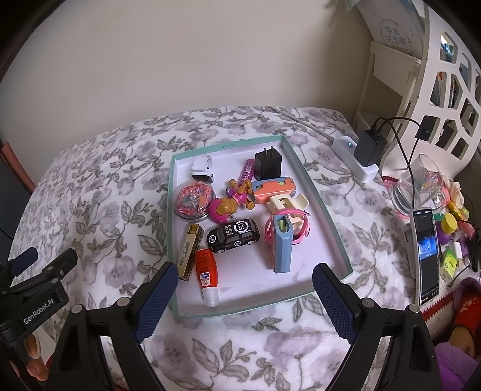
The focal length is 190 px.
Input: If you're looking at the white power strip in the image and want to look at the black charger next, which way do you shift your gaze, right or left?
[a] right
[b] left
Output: [b]
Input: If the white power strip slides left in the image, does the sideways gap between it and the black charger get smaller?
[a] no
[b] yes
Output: [b]
